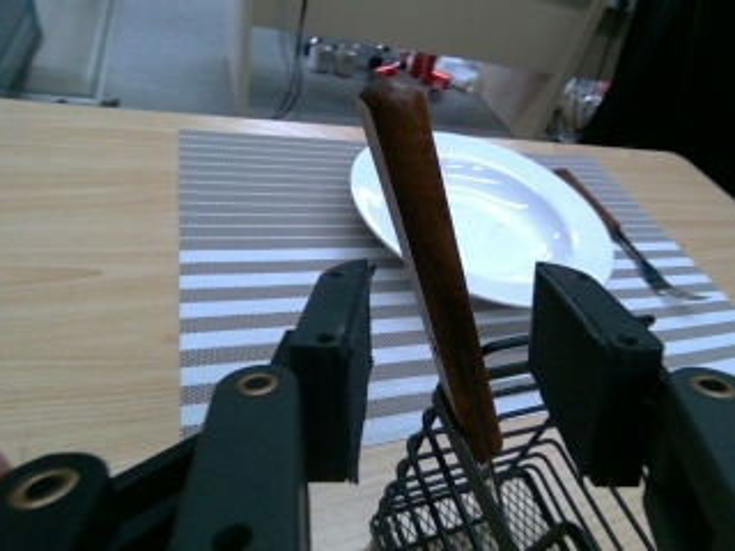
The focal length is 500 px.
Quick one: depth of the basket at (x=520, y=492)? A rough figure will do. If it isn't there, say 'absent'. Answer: approximately 26 cm
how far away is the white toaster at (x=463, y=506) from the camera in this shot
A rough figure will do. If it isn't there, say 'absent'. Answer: absent
